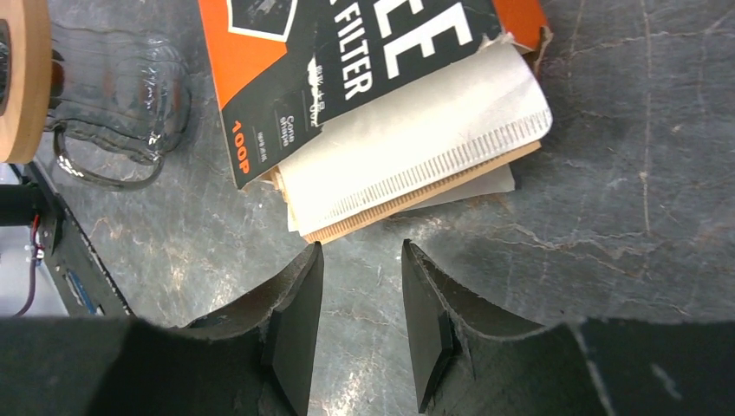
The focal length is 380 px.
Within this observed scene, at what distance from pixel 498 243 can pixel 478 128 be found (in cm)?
5.7

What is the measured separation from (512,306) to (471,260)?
25 mm

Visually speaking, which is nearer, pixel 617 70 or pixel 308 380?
pixel 308 380

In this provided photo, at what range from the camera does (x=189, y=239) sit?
30.9 centimetres

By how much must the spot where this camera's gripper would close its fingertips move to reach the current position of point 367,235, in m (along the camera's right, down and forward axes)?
(0.002, -0.003, 0.047)

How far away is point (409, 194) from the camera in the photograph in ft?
0.464

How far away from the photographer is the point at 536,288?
0.481 feet

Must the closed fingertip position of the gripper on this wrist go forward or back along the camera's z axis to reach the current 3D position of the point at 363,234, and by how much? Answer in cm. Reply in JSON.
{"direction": "forward", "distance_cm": 4.9}

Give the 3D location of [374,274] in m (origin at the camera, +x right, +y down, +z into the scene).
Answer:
(0.005, 0.034, 0.194)

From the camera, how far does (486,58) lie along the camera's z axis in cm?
11.5

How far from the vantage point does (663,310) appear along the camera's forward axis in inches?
4.83

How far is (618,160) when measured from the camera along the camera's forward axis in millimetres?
130

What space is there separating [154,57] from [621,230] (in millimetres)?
314

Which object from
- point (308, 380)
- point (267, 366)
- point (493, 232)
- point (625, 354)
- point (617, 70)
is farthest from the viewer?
point (493, 232)

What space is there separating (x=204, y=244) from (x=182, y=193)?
0.174ft

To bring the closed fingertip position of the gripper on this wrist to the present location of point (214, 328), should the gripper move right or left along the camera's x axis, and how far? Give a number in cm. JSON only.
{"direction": "left", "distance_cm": 2.6}

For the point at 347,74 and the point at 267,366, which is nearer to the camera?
the point at 267,366

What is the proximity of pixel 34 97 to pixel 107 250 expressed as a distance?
0.844 feet

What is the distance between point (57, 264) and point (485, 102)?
0.630 meters

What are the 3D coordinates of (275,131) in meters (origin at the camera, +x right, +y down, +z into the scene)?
(-0.037, -0.032, 0.155)

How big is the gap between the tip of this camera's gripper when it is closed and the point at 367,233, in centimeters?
4.7

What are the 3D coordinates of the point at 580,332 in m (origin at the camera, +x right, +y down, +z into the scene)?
(0.019, 0.011, 0.033)

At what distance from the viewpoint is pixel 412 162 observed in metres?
0.134

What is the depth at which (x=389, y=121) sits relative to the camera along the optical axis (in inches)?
5.34

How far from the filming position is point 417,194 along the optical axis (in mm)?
141

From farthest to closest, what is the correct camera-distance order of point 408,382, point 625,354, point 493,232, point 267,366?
point 408,382 > point 493,232 > point 267,366 > point 625,354

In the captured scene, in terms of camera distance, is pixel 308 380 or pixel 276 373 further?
pixel 308 380
